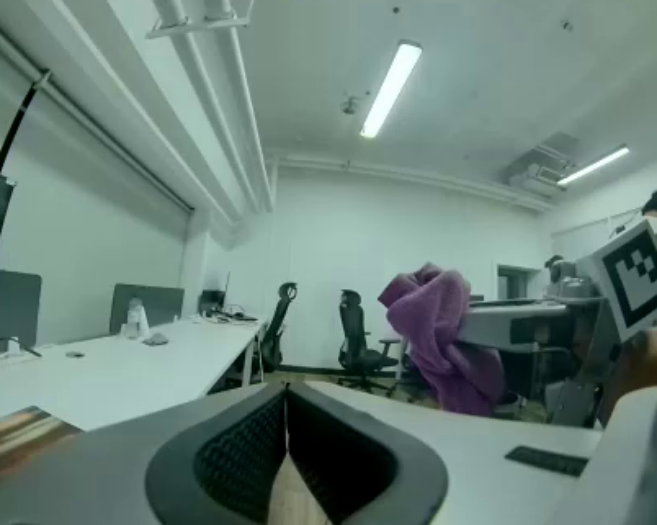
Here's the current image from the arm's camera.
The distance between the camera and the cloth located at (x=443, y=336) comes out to 18.9 cm.
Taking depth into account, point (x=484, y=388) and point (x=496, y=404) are 2.1 cm apart.
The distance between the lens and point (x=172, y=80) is 98.1 cm.
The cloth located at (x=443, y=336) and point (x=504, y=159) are 443.0 cm apart.
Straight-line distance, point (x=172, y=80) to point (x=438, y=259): 362.3 cm.
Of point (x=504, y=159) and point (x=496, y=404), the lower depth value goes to point (x=496, y=404).
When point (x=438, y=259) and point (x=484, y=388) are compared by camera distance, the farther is point (x=438, y=259).
